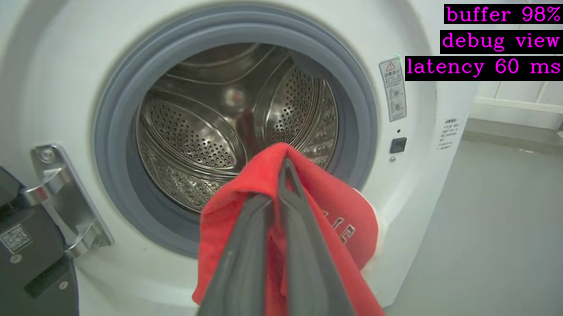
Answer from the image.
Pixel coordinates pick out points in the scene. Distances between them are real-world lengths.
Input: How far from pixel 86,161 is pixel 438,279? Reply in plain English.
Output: Straight-line distance, pixel 438,279 to pixel 86,161: 81.6 centimeters.
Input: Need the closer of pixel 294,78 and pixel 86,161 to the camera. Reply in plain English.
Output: Of pixel 294,78 and pixel 86,161, nearest the camera position is pixel 86,161.
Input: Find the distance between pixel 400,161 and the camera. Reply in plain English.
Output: The image puts pixel 400,161 at a depth of 32.7 centimeters.
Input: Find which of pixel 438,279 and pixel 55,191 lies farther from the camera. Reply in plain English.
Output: Between pixel 438,279 and pixel 55,191, the one lying at greater depth is pixel 438,279.
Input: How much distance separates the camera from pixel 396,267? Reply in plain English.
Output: Pixel 396,267 sits 43.7 centimeters from the camera.
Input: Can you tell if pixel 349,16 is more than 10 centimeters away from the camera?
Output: Yes
